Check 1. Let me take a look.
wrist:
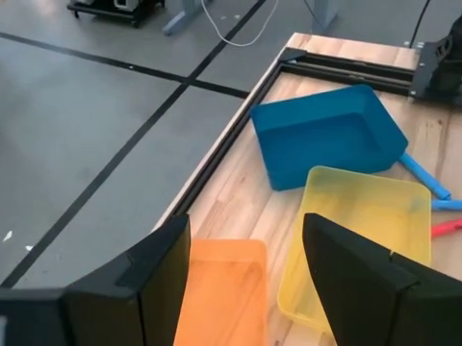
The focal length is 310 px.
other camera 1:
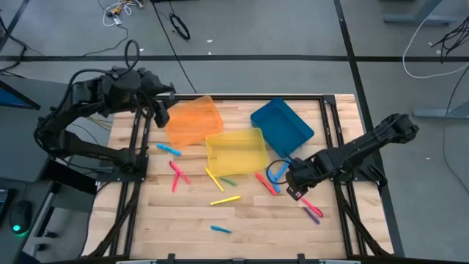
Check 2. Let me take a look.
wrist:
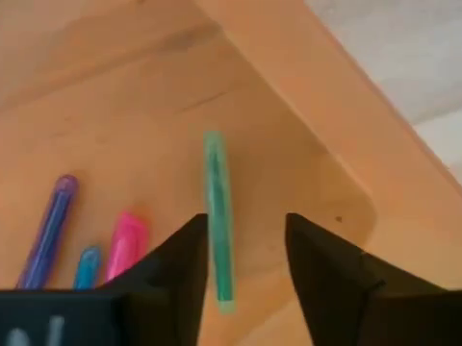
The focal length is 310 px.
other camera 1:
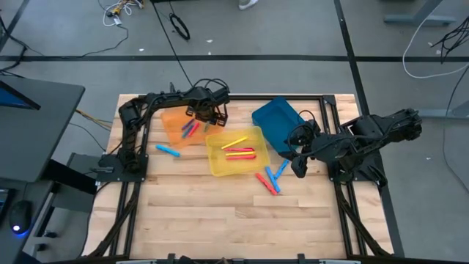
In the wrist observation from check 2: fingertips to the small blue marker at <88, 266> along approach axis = 3.1 centimetres
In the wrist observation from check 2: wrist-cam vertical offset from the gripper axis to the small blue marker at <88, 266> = 3.9 centimetres down
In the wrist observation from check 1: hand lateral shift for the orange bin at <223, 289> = 0.7 centimetres to the left
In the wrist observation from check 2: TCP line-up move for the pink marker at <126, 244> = 5.4 centimetres to the left, then 2.3 centimetres down
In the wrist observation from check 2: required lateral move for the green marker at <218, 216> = Left
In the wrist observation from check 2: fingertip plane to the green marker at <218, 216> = 3.5 centimetres
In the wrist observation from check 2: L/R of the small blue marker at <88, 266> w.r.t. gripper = Left
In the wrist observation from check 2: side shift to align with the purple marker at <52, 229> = 9.0 centimetres to the left
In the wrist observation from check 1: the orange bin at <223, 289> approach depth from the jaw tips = 31.5 centimetres
